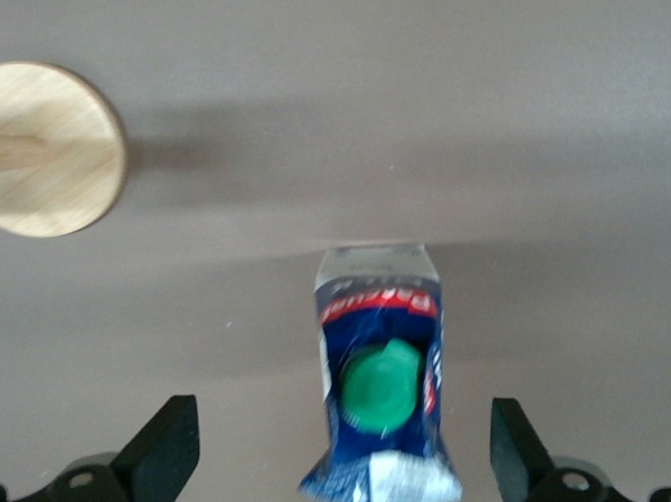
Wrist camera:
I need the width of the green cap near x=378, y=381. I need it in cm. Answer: 3.0 centimetres
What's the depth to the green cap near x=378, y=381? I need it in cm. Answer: 19.5 centimetres
